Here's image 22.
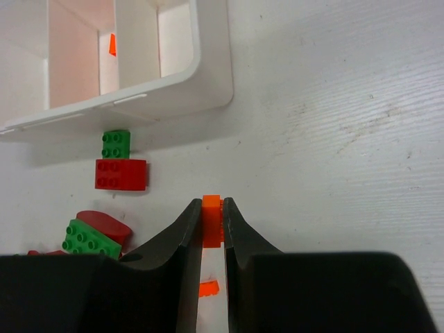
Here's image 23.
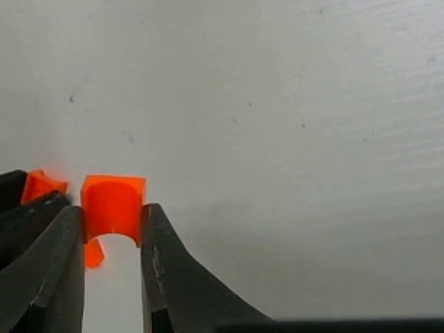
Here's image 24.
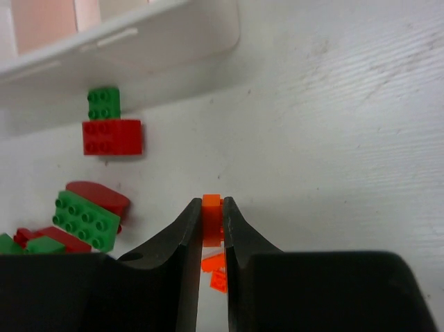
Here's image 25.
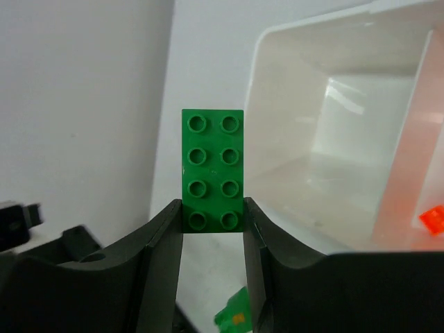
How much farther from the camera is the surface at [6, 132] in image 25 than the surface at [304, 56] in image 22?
29.3 cm
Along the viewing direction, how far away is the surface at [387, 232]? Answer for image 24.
18.9 cm
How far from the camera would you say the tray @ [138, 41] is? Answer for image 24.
16.9 cm
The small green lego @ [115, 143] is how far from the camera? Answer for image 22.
30.2 cm
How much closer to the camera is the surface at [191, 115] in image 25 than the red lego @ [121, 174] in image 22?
13.7 cm
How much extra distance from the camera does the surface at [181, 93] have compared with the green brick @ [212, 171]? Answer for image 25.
41.0 cm
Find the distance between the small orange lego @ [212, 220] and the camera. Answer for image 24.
13.7 cm
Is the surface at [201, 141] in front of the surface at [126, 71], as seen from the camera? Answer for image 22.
no
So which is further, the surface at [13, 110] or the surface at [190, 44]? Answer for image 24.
the surface at [13, 110]
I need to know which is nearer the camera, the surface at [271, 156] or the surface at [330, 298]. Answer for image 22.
the surface at [330, 298]
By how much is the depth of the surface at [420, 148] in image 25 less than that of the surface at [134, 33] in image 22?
7.2 cm
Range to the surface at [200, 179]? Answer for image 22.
26.8 cm
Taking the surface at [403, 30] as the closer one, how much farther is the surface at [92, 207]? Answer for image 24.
5.1 cm
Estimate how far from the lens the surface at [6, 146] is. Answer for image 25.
53.1 cm
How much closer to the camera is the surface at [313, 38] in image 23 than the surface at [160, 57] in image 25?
45.9 cm
